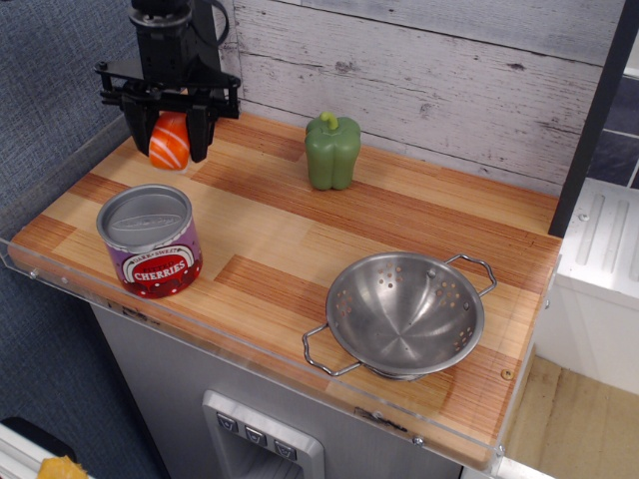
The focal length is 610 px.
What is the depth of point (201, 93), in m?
0.43
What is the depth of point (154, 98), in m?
0.43
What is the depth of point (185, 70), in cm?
41.7
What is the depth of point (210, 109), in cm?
42.9
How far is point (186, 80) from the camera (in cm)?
42.1
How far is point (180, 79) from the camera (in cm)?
41.4
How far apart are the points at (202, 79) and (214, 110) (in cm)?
2.4
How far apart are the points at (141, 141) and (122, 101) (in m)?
0.03
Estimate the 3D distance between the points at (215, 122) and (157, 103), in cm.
4.5
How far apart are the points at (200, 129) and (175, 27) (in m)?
0.08
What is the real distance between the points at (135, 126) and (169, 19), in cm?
9.0
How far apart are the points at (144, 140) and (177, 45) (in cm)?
8.4
